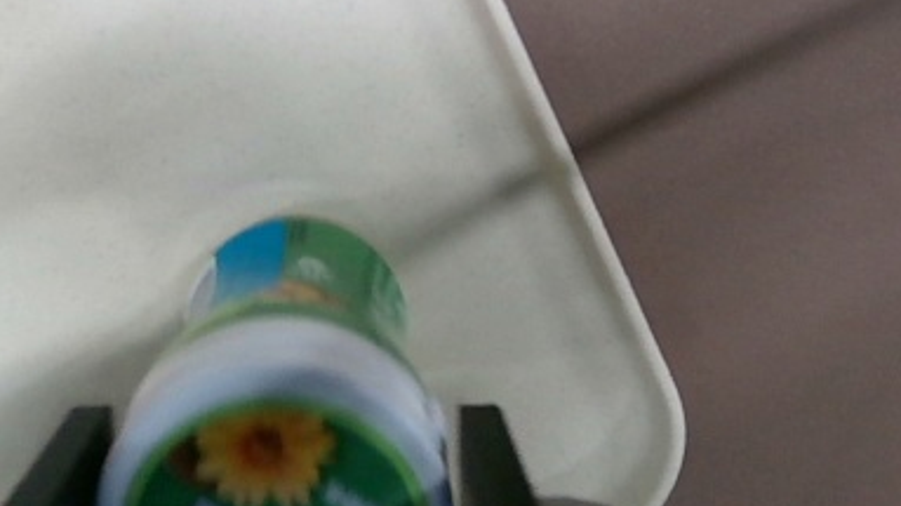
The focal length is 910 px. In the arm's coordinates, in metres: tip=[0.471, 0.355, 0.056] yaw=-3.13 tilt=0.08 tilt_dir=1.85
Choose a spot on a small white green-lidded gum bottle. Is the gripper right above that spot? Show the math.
Small white green-lidded gum bottle: at (281, 485)
Spot straight below the gripper: (292, 437)
Offset right in the picture ≈ -0.001 m
Offset up in the picture ≈ 0.005 m (measured in the arm's xy plane; from this camera angle, the point appears below the landing spot)
Picture right, in the arm's axes = (cos(yaw), sin(yaw)) = (cos(-3.13), sin(-3.13)) = (-1.000, -0.012)
Picture up, in the arm's axes = (-sin(yaw), cos(yaw)) = (0.012, -1.000)
Move = offset right × picture right + offset up × picture up = -0.001 × (-1.000, -0.012) + 0.005 × (0.012, -1.000) = (0.001, -0.005) m
Target = tip + move = (0.471, 0.355) + (0.001, -0.005) = (0.472, 0.350) m
Length of the move = √(0.001² + (-0.005)²) = 0.005 m
Lined up (within 0.02 m)? 0.005 < 0.02, so yes
